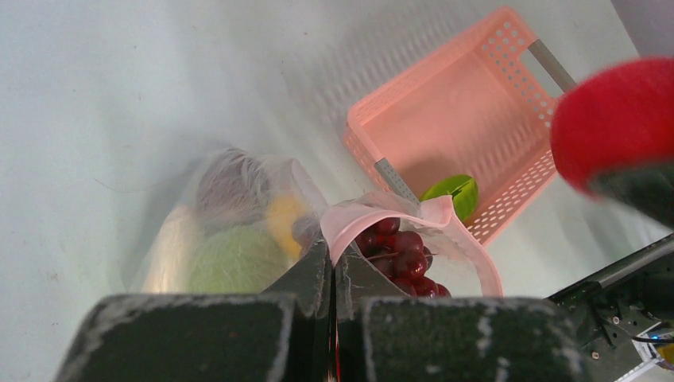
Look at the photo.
Q1. Find the depth of the point at (613,144).
A1. 0.167 metres

Q2. Find the depth of the point at (453,177).
A2. 0.433 metres

Q3. Find the depth of the point at (347,17).
A3. 0.493 metres

